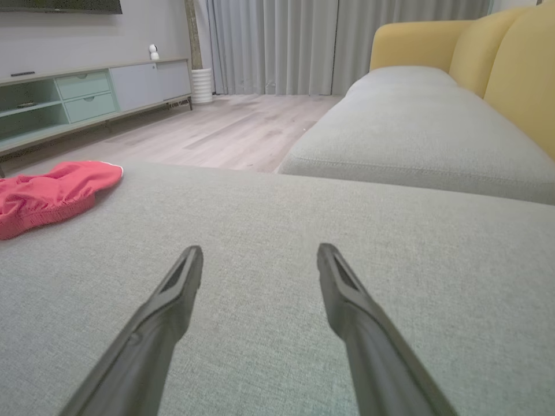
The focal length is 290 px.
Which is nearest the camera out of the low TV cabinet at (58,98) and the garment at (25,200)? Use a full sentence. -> When the low TV cabinet at (58,98) and the garment at (25,200) are compared by distance to the camera, the closer is the garment.
